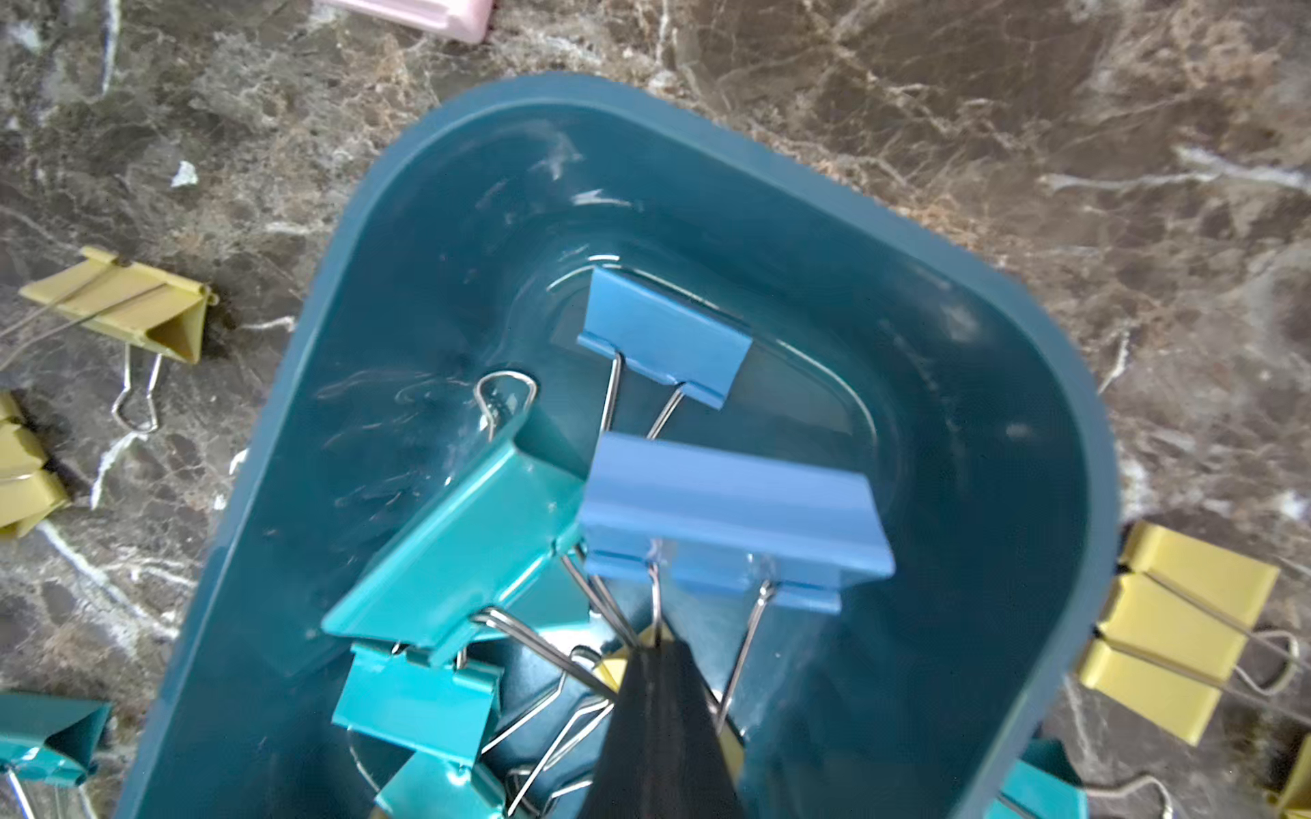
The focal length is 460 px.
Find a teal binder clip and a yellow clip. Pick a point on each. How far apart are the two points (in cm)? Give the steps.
Teal binder clip: at (434, 789), depth ≈ 15.5 cm
Yellow clip: at (147, 305), depth ≈ 16.1 cm
Gap across the image ≈ 18.6 cm
Depth gap = 16.1 − 15.5 = 0.6 cm
Total distance = √(gap across the image² + depth gap²) = √(18.6² + 0.6²) = 18.6 cm
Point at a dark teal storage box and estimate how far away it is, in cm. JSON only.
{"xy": [371, 407], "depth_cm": 12.6}
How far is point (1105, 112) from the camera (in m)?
0.139
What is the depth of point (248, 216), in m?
0.171
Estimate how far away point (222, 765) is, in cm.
13.0
